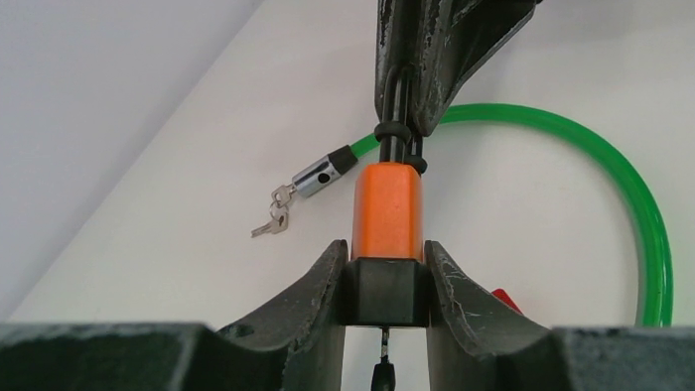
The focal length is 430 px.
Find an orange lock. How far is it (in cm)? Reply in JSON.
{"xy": [387, 194], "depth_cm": 11.2}
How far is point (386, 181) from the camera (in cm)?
11.3
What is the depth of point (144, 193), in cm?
53.9
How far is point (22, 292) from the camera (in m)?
0.525
